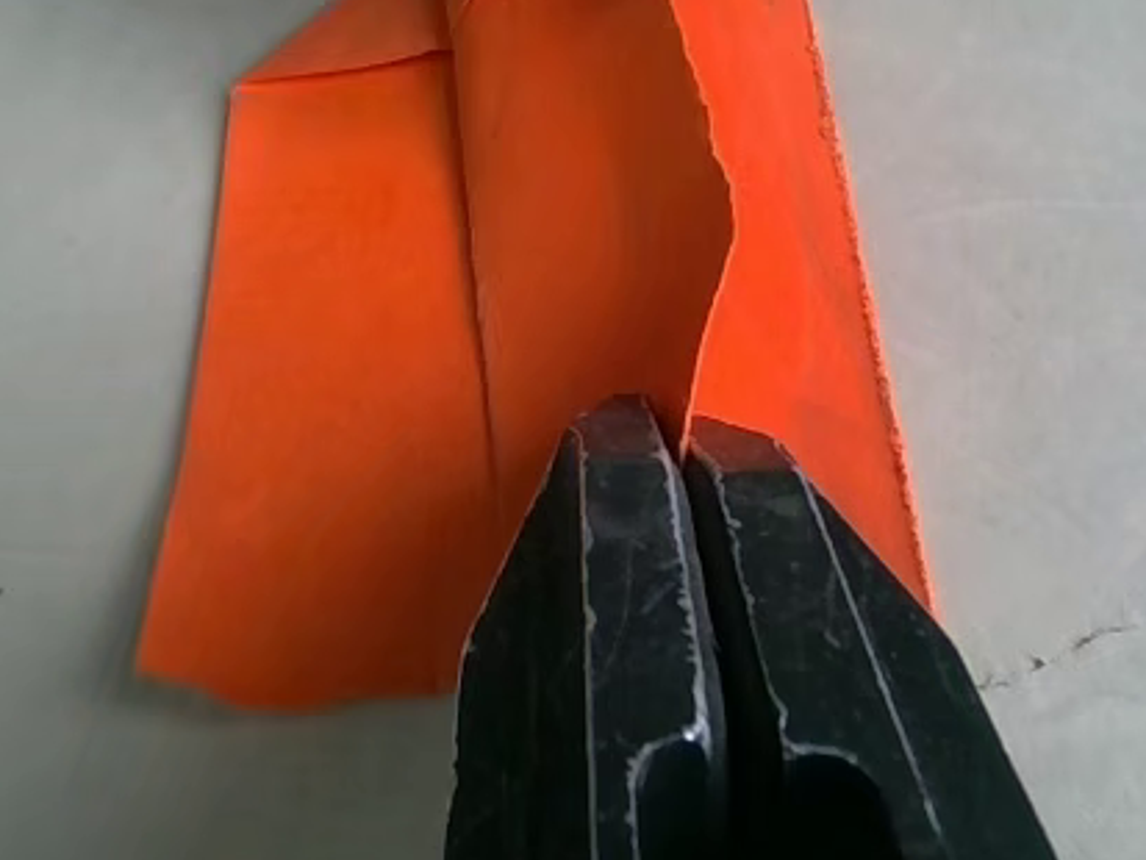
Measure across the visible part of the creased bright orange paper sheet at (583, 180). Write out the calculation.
Actual span: about 7.2 cm
Opposite edges: (214, 252), (833, 132)
Apparent span = sqrt((833 - 214)^2 + (252 - 132)^2) = 631 px
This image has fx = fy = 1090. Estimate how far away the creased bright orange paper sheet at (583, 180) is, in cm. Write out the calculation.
Depth = focal length * actual span / apparent span = 1090 * 7.2 / 631 = 12.4 cm
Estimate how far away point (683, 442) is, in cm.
9.1
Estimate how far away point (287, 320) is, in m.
0.121
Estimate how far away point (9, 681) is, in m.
0.104
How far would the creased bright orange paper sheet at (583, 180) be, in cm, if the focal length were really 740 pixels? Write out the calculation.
Depth = focal length * actual span / apparent span = 740 * 7.2 / 631 = 8.4 cm
